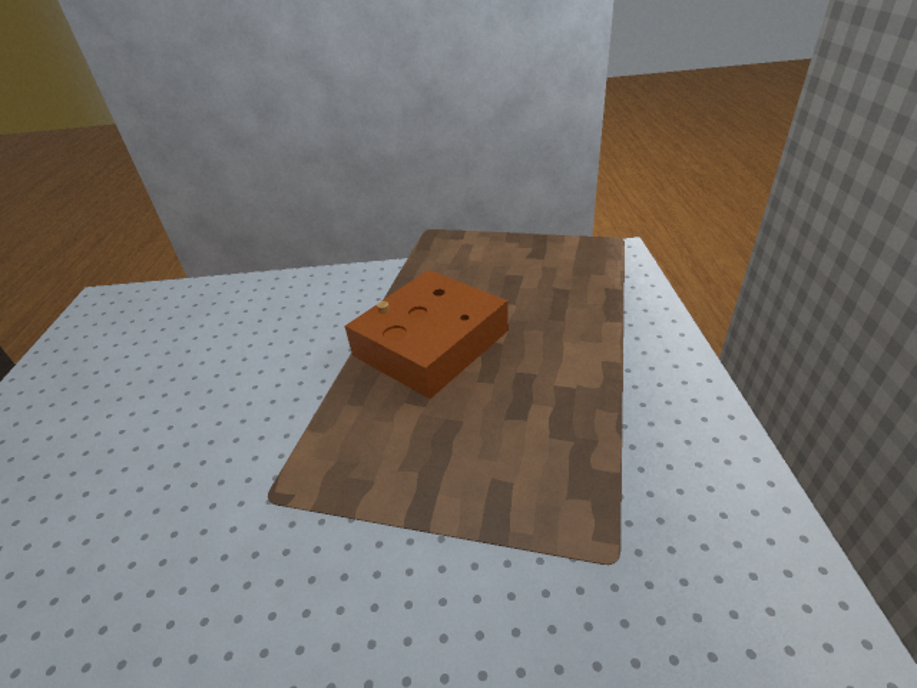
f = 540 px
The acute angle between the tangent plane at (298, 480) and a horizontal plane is 0°.
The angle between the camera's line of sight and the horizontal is 39°.
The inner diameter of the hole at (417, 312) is 0.9 inches.
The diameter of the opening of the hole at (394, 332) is 1.1 inches.
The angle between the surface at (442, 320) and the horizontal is 0°.
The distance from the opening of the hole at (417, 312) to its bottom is 0.2 inches.
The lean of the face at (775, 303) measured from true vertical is 0°.
